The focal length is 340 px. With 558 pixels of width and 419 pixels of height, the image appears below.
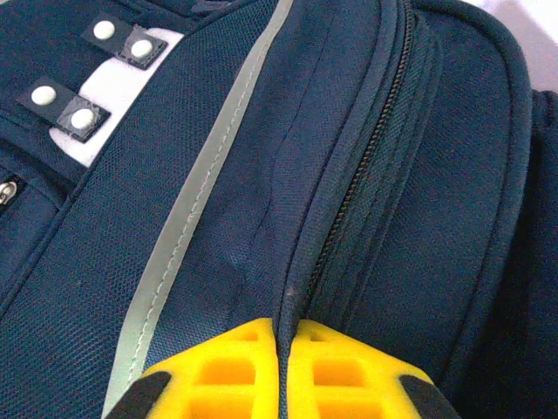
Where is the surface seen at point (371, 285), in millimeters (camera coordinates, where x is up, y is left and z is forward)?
(-23, -27, 101)

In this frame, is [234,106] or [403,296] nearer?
[403,296]

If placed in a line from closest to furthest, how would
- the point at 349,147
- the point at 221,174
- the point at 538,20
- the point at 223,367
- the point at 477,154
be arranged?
the point at 223,367
the point at 349,147
the point at 477,154
the point at 221,174
the point at 538,20

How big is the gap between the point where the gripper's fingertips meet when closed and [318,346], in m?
0.023

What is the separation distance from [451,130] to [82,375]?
0.157 m

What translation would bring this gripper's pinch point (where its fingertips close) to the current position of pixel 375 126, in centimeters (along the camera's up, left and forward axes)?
(5.3, -2.6, 0.0)

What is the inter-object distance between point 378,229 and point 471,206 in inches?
1.39

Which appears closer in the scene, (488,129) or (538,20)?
(488,129)

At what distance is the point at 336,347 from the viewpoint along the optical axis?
0.073 metres

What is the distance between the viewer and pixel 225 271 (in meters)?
0.125

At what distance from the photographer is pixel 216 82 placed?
0.148 meters

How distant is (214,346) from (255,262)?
49mm

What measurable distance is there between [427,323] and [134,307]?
0.332ft

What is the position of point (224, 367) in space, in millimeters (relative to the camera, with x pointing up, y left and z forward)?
(-33, 11, 71)

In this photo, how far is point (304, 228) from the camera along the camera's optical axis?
0.088 metres

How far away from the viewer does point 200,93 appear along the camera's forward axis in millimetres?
148

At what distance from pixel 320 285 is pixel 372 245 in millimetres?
19

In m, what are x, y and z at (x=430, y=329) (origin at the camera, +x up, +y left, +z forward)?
(-0.036, -0.046, 0.103)

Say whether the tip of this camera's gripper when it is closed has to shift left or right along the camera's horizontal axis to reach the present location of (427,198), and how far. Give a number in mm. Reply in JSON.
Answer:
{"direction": "right", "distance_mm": 46}

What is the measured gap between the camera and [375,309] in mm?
102

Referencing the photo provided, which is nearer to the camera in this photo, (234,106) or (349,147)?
(349,147)

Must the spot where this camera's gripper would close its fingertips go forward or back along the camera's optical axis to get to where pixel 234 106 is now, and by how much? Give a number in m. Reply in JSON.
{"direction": "forward", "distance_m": 0.047}

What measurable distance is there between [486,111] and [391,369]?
4.05 inches

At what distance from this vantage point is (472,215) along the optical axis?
10.8 centimetres

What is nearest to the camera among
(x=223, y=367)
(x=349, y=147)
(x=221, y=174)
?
(x=223, y=367)

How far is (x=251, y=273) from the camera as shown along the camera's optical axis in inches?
4.72

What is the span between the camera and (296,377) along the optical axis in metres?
0.063
